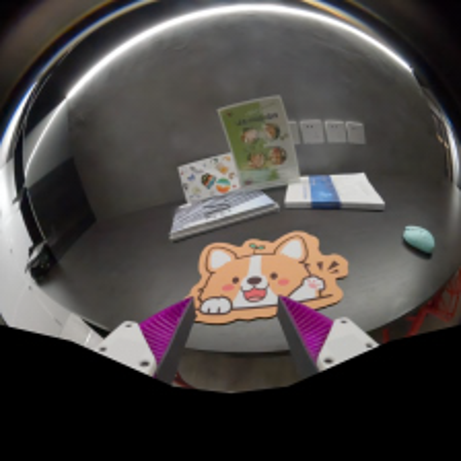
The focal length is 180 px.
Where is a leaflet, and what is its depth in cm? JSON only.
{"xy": [206, 175], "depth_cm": 64.4}
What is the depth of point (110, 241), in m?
0.567
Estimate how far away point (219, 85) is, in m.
0.491
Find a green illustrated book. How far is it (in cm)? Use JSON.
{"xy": [256, 140], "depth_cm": 53.0}
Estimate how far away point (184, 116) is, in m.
0.565
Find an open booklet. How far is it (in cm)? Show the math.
Position in the image: (219, 213)
Opposite edges: (172, 225), (269, 196)
Size in pixels = √((269 − 172)² + (225 − 196)²) = 101 px
Physical size ≈ 30.3 cm
Distance from the camera = focal length × physical size / size in pixels = 180 × 30.3 / 101 = 54.0 cm
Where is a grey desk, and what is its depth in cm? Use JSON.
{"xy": [124, 258], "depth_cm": 44.0}
